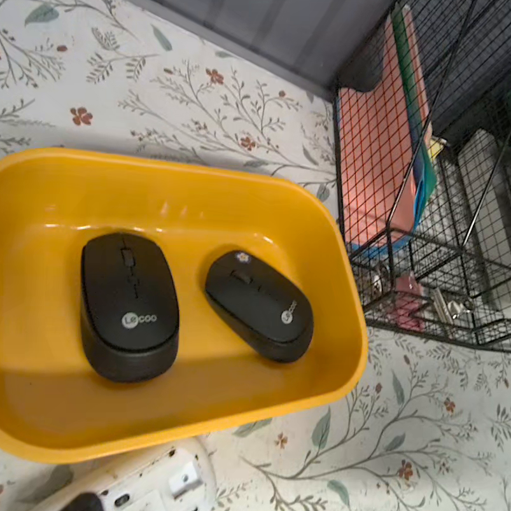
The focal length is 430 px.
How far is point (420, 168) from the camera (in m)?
0.36
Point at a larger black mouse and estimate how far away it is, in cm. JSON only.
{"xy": [128, 305], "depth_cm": 26.9}
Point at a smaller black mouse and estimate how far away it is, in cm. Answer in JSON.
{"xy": [259, 305], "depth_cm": 32.4}
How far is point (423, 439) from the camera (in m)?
0.40
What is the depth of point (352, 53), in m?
0.52
